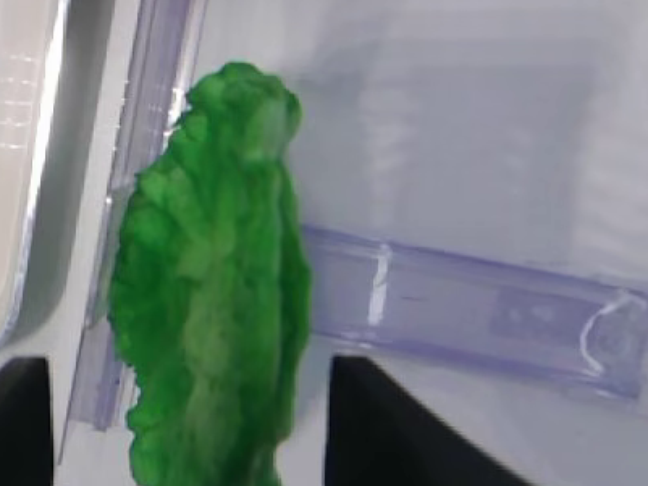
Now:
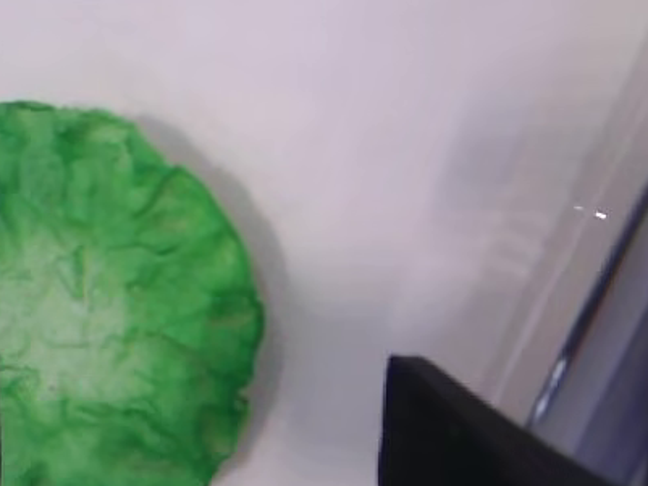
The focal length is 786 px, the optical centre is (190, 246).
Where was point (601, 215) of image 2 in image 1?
out of view
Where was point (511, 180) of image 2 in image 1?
out of view
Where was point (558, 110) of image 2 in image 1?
out of view
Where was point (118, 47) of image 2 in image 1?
out of view
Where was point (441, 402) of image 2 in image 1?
on the gripper
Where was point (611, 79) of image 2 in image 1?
out of view
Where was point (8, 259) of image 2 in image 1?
out of view
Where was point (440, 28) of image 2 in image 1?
out of view
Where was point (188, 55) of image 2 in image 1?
out of view
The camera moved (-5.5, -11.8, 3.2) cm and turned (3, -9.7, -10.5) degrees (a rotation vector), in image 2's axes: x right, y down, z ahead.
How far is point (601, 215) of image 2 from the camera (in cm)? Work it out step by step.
Match in image 1: out of view, so can't triangulate
Estimated depth ≈ 18.9 cm
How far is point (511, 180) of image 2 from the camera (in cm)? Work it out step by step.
Match in image 1: out of view, so can't triangulate
Estimated depth ≈ 19.5 cm
